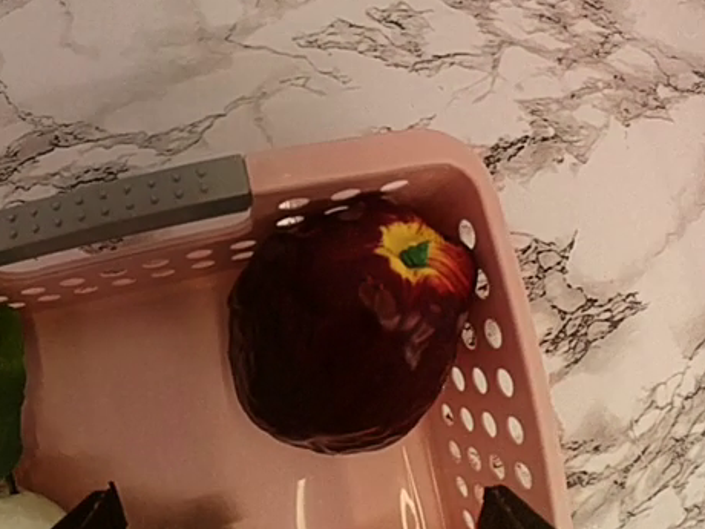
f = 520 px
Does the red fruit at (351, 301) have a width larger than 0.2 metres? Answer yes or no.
No
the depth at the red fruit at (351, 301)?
12.3 centimetres
